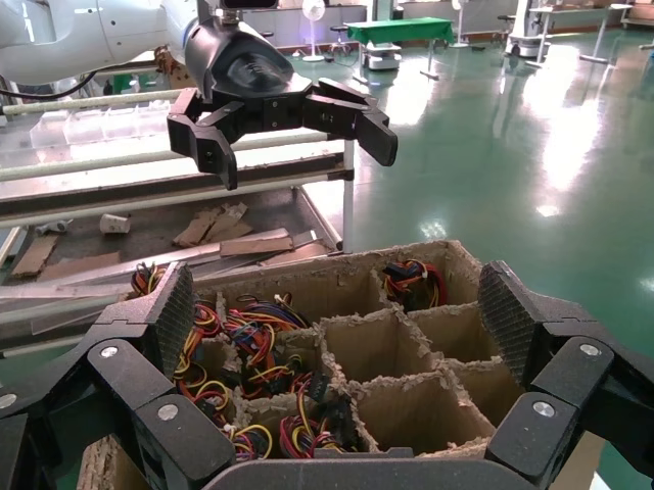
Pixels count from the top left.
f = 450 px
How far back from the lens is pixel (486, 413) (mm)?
448 mm
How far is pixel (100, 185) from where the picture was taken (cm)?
105.0 cm
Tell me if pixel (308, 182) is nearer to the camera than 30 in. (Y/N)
N
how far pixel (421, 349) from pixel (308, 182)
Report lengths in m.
0.806 m
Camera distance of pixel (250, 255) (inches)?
58.9 in
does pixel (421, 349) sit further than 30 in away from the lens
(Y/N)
N
